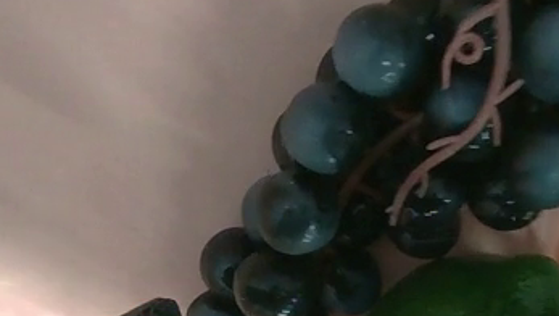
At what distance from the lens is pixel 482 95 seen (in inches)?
4.99

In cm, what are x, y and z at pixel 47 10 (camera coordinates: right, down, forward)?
(-4.8, -3.1, 15.9)

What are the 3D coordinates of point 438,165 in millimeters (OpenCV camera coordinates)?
(32, 1, 137)

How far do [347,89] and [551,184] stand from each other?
0.143 ft

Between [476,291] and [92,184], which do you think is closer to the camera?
[476,291]

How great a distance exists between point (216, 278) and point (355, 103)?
0.191 feet

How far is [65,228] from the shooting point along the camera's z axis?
7.11 inches

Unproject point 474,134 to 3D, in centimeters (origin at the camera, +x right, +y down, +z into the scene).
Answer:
(3.6, -0.4, 12.7)

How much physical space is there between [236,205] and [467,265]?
60 millimetres

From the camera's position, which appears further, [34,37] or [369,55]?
[34,37]

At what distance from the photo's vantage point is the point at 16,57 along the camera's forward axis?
163mm

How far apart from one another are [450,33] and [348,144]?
2.9 centimetres

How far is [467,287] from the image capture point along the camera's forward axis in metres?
0.14

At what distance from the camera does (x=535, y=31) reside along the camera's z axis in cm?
12.0

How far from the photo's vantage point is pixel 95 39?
0.531 ft

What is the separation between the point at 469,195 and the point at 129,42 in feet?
0.27

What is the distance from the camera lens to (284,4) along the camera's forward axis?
15.9cm

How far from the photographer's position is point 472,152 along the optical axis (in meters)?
0.13

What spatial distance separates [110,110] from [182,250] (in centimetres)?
4.0

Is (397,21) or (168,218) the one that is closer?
(397,21)

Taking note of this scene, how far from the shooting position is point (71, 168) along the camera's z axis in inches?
6.86
